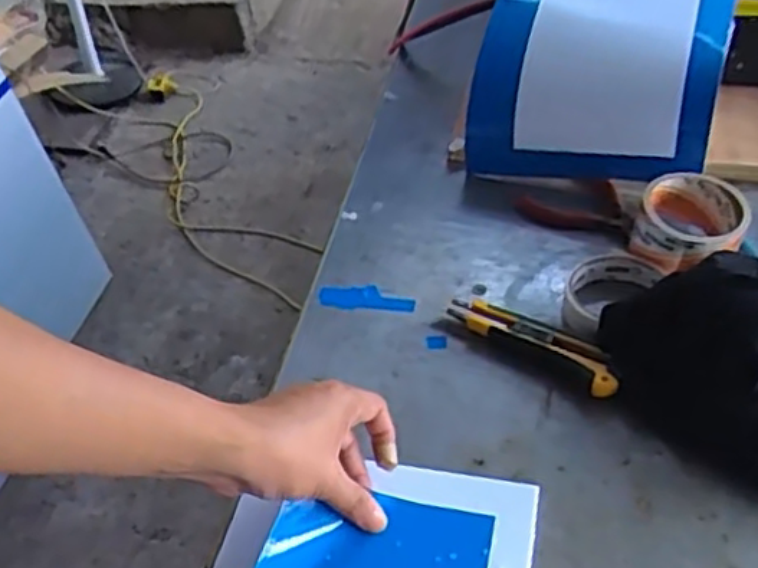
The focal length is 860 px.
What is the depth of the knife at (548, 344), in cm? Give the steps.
Opposite edges: (453, 299), (619, 386)
Real size parallel to the image plane ≈ 14.8 cm
Size in pixels = √((619 − 453)² + (386 − 299)²) = 187 px
Distance from the camera = focal length × real size / size in pixels = 860 × 14.8 / 187 = 68.1 cm
